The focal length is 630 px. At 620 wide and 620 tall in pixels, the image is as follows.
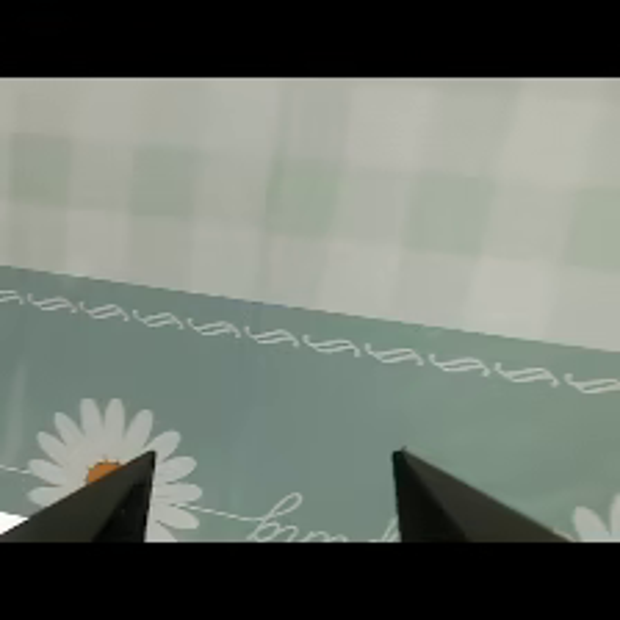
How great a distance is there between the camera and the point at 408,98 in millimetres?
318

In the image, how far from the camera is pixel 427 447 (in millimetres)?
354

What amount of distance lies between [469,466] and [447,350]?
0.220 ft

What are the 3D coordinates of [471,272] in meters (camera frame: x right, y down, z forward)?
(0.105, -0.038, 0.329)

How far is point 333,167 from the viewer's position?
1.093 ft

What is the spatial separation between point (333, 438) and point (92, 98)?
0.772 feet

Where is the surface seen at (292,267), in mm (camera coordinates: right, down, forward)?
(13, -43, 350)

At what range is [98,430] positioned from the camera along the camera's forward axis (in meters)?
0.399

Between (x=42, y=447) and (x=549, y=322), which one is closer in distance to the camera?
(x=549, y=322)

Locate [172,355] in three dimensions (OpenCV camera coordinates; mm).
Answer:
(-57, 6, 377)

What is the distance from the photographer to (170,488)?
39.5cm

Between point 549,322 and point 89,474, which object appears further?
point 89,474

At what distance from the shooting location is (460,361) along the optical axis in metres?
0.341

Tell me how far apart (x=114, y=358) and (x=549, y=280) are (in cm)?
24.8

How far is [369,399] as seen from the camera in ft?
1.167

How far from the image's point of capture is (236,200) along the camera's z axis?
34.9 centimetres

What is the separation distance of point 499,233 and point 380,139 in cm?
7.7

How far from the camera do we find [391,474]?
362 mm

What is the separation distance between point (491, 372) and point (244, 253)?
148 mm

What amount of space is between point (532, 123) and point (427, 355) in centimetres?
12.6
